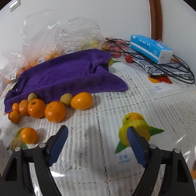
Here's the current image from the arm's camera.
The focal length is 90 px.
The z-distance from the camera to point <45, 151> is 0.059 m.
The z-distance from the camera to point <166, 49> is 0.207 m.
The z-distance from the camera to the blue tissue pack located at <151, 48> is 0.233 m.
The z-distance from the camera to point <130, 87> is 0.200 m.
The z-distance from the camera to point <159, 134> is 0.116 m.
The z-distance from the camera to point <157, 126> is 0.127 m.
